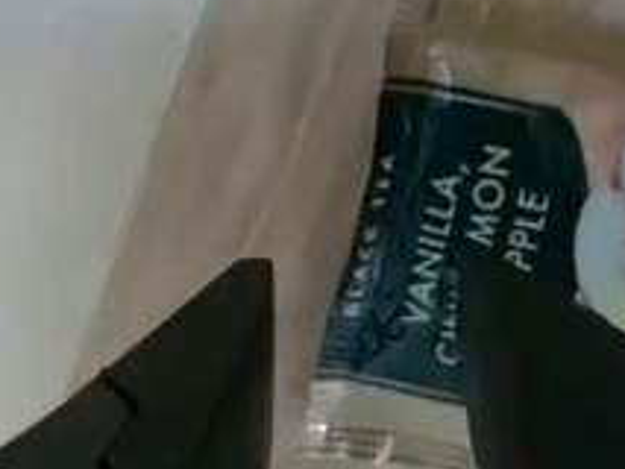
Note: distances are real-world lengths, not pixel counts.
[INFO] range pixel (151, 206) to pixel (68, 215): 1.2 centimeters.
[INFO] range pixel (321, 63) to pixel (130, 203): 3.4 centimeters.
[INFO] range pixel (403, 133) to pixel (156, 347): 5.6 centimeters.
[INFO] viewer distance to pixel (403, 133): 12.6 centimeters.
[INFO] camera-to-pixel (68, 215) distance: 13.7 centimeters.
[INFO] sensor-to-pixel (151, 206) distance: 13.5 centimeters.
